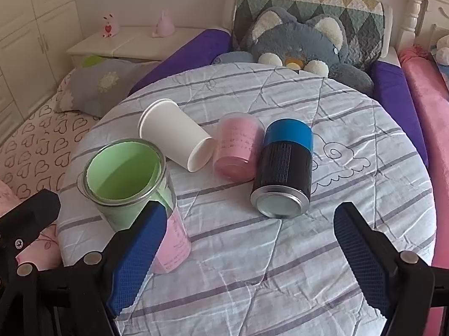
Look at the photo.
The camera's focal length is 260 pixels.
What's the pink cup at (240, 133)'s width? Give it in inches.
About 2.1 inches.
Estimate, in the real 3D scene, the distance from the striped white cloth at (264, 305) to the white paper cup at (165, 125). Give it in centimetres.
About 24.4 centimetres.
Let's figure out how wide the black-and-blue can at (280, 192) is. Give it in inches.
About 2.4 inches.
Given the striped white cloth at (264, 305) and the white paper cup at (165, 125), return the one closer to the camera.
The striped white cloth.
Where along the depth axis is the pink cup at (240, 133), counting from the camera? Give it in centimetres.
About 32.2 centimetres.
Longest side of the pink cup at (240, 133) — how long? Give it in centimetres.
About 8.6 centimetres.
